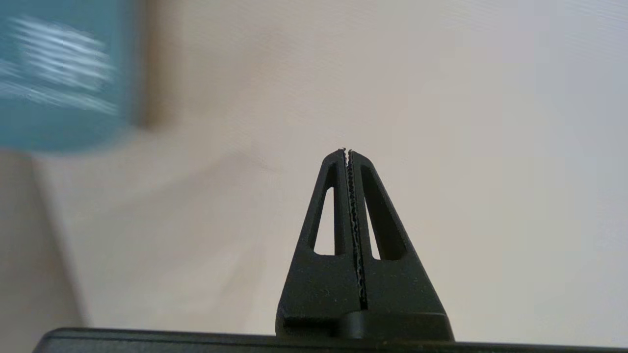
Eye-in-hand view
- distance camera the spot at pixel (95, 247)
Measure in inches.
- 11.0 in.
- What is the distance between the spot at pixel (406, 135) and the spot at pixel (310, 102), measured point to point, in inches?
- 2.4 in.
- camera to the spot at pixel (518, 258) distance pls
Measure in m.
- 0.222 m.
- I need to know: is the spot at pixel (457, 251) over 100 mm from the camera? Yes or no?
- Yes.
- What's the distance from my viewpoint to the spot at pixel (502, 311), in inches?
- 9.9 in.
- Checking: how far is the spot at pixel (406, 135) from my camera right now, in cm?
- 19.1 cm.
